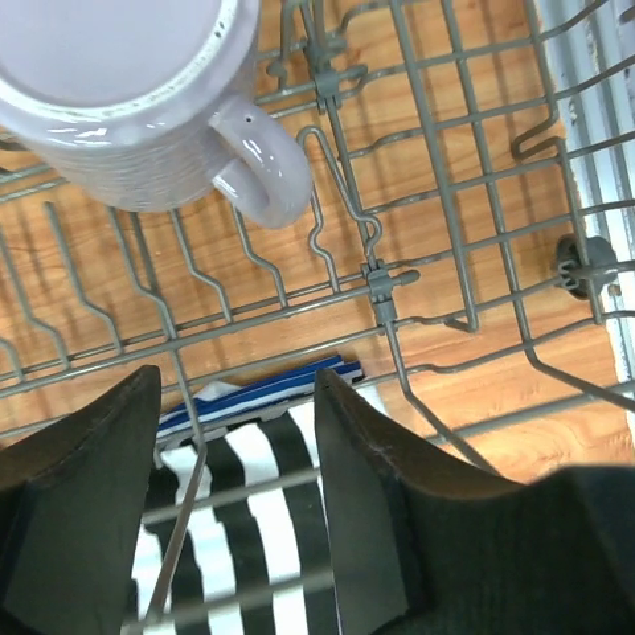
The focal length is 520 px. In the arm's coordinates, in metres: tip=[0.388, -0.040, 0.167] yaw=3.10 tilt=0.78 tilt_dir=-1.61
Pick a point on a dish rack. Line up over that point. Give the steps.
Dish rack: pixel (603, 53)
Going straight down, the gripper lands at: (248, 326)
Gap right in the image ≈ 0.177 m
Gap up in the image ≈ 0.140 m
Image right, in the arm's axes = (cos(yaw), sin(yaw)) = (cos(3.10), sin(3.10)) = (-0.999, 0.042)
Image up, in the arm's axes = (-sin(yaw), cos(yaw)) = (-0.042, -0.999)
Move = gap right × image right + gap up × image up = 0.177 × (-0.999, 0.042) + 0.140 × (-0.042, -0.999) = (-0.183, -0.132) m
Goal = tip + move = (0.388, -0.040) + (-0.183, -0.132) = (0.205, -0.172) m
Length of the move = √((-0.183)² + (-0.132)²) = 0.226 m
Lined up already (within 0.02 m)? 0.226 ≥ 0.02, so no
